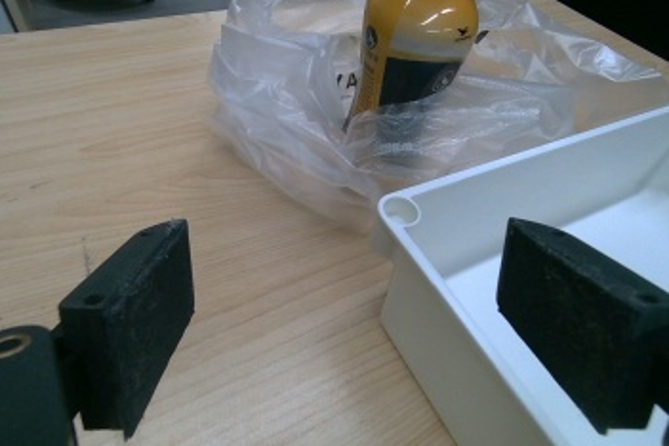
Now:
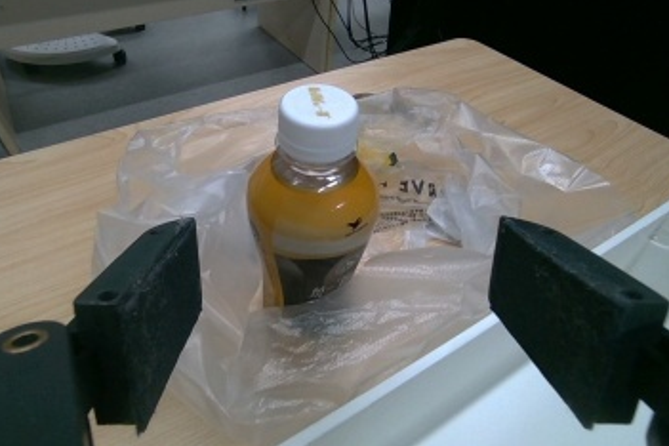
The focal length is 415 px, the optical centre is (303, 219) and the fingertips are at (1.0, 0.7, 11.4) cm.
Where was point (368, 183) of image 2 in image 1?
[473, 3]
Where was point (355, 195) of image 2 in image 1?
[465, 3]
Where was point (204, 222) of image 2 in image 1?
[311, 52]
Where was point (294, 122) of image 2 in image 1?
out of view
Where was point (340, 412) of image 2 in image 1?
[439, 180]
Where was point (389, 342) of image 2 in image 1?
[478, 137]
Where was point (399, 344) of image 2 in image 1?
[485, 139]
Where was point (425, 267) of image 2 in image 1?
[510, 83]
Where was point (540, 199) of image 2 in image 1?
[590, 94]
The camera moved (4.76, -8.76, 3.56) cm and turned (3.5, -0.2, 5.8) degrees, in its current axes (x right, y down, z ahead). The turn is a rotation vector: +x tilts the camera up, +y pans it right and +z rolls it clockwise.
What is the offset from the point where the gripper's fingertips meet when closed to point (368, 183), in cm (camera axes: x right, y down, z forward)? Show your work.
In image 1: (473, 3)
Lens distortion: small
Without the rotation = (473, 3) rotated by (-3.5, 0.2, -5.8) degrees = (449, 19)
Parallax in y = 19 − 183 = -164 px
Pixels from centre = 19 − 219 = -200 px
Depth = (focal length × move down − pixels from centre × move ahead) / parallax = (415 × (-8.76) − (-200) × 3.56) / (-164) = (-3635.4 − (-712)) / (-164) = -2923.4 / (-164) = 17.8 cm
Right of the camera = (x − centre x) × depth / focal length = (368 − 303) × 17.8 / 415 = 2.8 cm
Down from the camera = (y − centre y) × depth / focal length = (183 − 219) × 17.8 / 415 = -1.5 cm
From the fingertips = (right, down, depth) − fingertips = (2.8, -1.5, 17.8) − (1.0, 0.7, 11.4) = (1.8, -2.2, 6.4) cm
Would closing now pinch that exact spot? no
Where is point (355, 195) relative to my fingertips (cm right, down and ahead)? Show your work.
In image 1: (465, 3)
Lens distortion: small
Without the rotation = (465, 3) rotated by (-3.5, 0.2, -5.8) degrees = (441, 19)
Parallax in y = 19 − 195 = -176 px
Pixels from centre = 19 − 219 = -200 px
Depth = (focal length × move down − pixels from centre × move ahead) / parallax = (415 × (-8.76) − (-200) × 3.56) / (-176) = (-3635.4 − (-712)) / (-176) = -2923.4 / (-176) = 16.6 cm
Right of the camera = (x − centre x) × depth / focal length = (355 − 303) × 16.6 / 415 = 2.1 cm
Down from the camera = (y − centre y) × depth / focal length = (195 − 219) × 16.6 / 415 = -1.0 cm
From the fingertips = (right, down, depth) − fingertips = (2.1, -1.0, 16.6) − (1.0, 0.7, 11.4) = (1.1, -1.7, 5.2) cm
Would closing now pinch that exact spot? no
